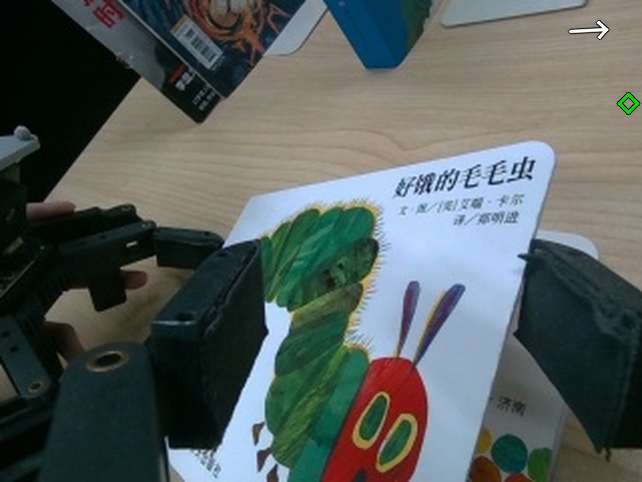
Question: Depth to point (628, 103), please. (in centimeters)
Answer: 16.7

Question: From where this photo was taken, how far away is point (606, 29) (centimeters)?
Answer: 19.1

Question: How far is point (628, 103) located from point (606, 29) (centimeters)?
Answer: 5.0

